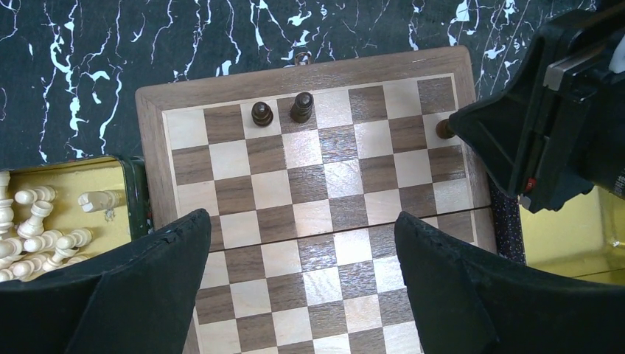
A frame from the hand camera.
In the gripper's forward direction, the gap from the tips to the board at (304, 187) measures 9cm.
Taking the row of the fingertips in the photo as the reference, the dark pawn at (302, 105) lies above it.
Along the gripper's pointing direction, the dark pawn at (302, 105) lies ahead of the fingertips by 10cm.
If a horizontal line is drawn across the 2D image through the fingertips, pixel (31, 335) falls below it.
